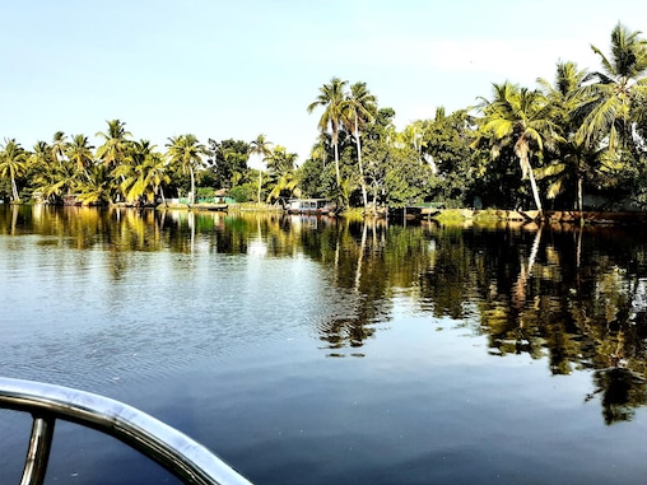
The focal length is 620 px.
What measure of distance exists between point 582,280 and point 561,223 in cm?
3096

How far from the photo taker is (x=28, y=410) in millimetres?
1557

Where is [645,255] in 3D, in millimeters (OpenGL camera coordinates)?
(12701, -506, -24142)

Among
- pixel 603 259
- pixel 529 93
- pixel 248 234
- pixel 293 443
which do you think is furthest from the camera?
pixel 529 93

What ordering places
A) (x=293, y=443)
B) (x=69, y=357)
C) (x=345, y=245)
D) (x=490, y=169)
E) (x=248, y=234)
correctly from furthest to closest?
(x=490, y=169) > (x=248, y=234) > (x=345, y=245) > (x=69, y=357) > (x=293, y=443)

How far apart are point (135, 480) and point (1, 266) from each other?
1675 cm

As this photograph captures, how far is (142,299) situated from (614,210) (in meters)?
43.0

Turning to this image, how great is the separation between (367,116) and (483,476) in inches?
2273

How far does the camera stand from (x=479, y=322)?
12212mm

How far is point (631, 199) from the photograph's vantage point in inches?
1758

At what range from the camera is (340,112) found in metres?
61.0

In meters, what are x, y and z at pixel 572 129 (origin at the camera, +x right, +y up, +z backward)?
(18.15, 8.26, -44.49)

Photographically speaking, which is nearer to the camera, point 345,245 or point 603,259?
point 603,259

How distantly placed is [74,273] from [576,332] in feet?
46.4

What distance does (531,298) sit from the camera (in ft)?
48.1

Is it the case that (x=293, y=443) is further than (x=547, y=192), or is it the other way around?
(x=547, y=192)

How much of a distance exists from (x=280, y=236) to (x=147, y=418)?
34.4 meters

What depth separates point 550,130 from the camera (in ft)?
141

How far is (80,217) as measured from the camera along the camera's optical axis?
57150 millimetres

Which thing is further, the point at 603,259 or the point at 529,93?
the point at 529,93

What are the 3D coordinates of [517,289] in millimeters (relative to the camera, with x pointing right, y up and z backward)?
(5033, -1220, -16016)

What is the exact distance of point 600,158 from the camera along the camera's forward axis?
4469 centimetres

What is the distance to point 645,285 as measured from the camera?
653 inches
